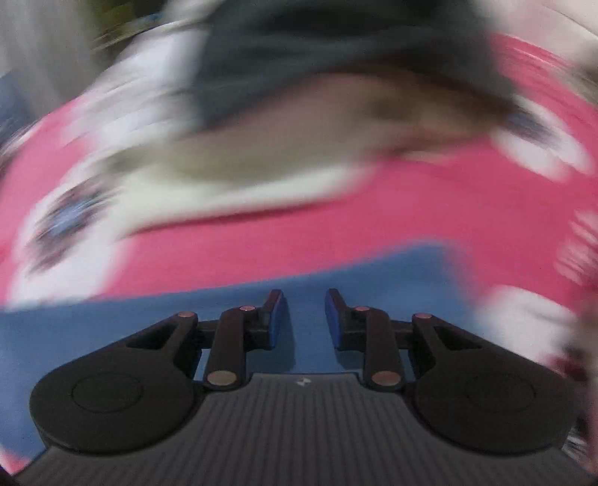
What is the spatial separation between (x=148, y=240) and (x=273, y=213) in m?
0.106

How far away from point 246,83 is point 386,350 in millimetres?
175

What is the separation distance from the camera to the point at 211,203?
0.202 meters

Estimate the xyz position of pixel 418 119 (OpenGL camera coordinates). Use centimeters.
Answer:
(10.3, 10.8, -22.2)

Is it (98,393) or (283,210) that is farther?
(283,210)

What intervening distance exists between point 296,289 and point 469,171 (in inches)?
8.00

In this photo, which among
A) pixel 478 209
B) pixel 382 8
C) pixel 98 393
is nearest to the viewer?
pixel 98 393

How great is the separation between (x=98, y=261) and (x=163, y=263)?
72mm

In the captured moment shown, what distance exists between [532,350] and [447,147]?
19.6cm

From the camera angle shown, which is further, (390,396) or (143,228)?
(143,228)

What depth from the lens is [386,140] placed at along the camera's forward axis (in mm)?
226

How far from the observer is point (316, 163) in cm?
21.1

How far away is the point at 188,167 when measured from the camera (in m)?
0.196

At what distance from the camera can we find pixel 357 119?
8.43 inches

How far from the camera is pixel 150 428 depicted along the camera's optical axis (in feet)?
0.115

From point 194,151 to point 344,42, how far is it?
0.132m

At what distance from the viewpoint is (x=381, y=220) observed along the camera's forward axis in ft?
0.676

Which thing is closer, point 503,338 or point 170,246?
point 503,338

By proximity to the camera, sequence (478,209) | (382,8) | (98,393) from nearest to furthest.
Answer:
(98,393), (382,8), (478,209)

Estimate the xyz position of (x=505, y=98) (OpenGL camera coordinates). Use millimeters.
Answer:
(214, 149, -213)

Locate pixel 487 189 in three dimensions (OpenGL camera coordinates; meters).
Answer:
(0.173, 0.046, -0.221)

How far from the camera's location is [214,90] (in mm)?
171

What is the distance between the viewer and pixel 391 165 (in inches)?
9.38
